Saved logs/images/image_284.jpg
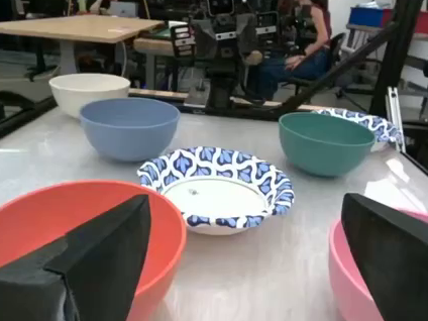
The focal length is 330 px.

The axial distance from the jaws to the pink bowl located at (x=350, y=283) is 78 millimeters.
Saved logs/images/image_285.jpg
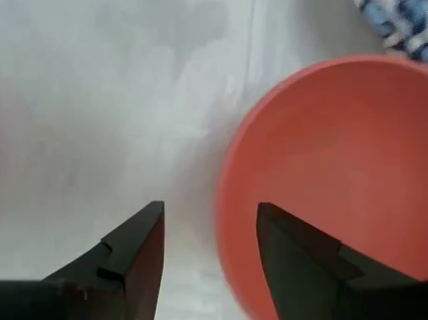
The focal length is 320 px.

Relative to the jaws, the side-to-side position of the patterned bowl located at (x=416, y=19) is 138 millimeters right.
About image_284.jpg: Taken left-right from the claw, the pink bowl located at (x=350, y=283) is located 80 millimeters right.
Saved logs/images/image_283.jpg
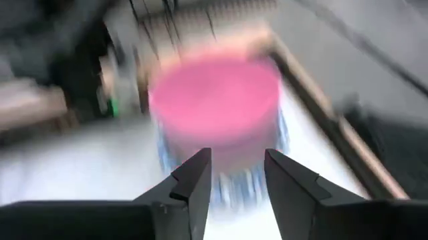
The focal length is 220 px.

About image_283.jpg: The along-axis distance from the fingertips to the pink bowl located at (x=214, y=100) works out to 155 millimeters.
